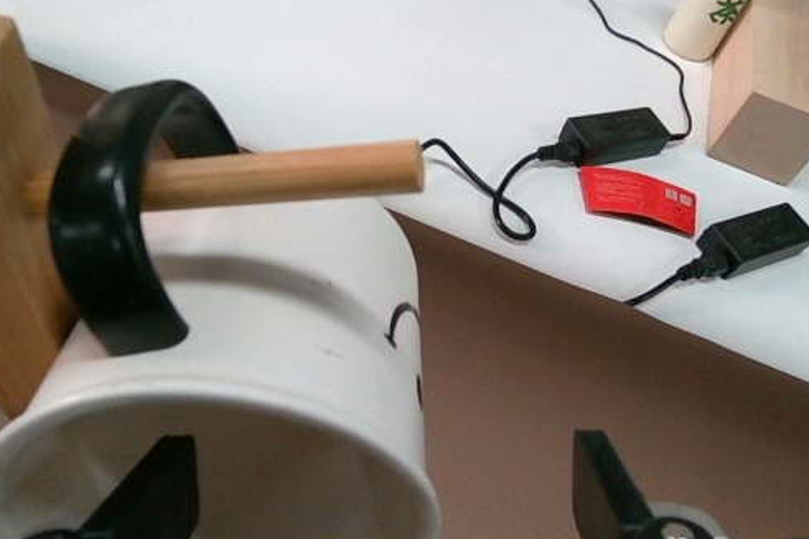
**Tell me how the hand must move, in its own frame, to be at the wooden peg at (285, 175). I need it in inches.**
left by 0.6, up by 2.8, back by 1.6

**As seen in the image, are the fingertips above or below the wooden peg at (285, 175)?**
below

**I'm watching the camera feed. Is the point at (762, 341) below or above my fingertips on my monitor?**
above

